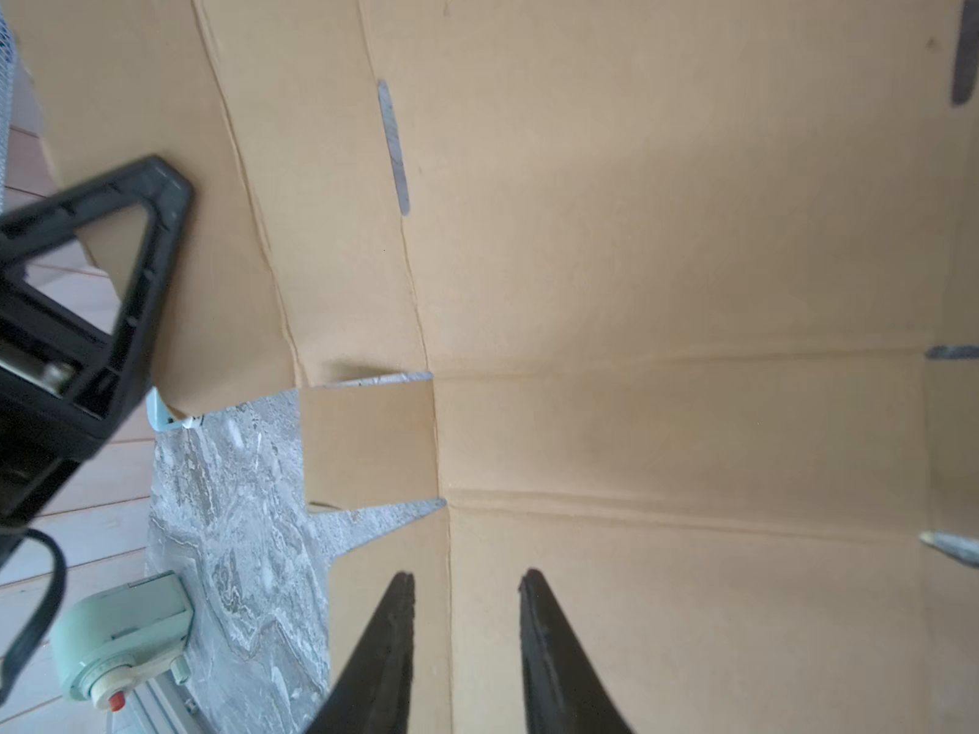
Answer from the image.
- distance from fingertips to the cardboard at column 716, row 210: 0.116 m
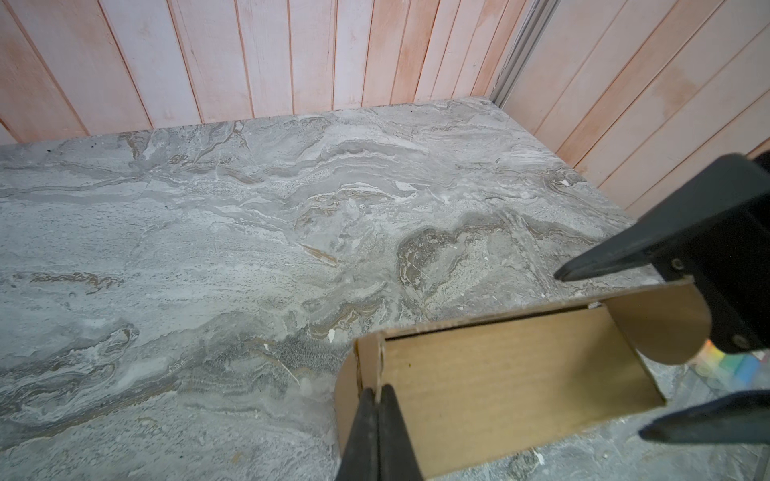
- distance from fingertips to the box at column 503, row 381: 0.065 m
